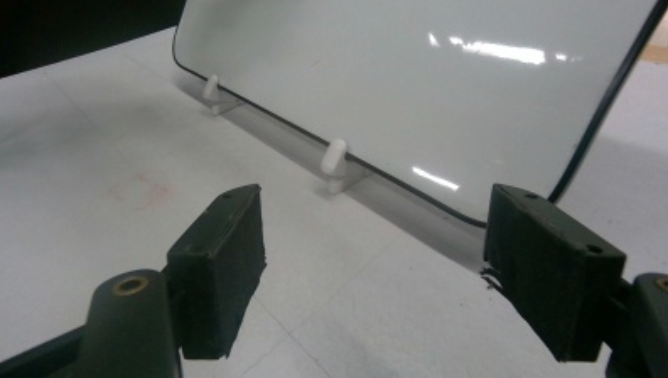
Looking at this photo, would you say the spot at (107, 124) is nearer to the camera than the spot at (591, 242)?
No
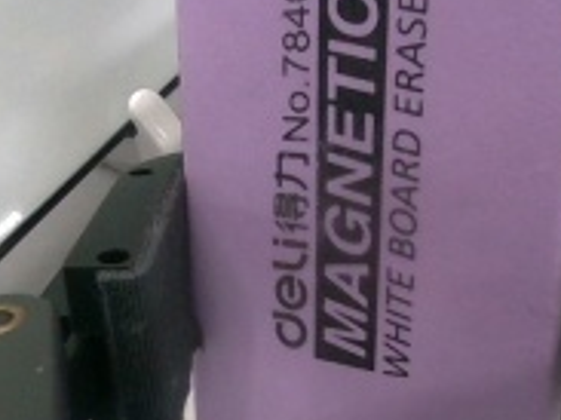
Looking at this photo, would you say the spot at (547, 393) is nearer to the camera than the spot at (59, 7)?
Yes
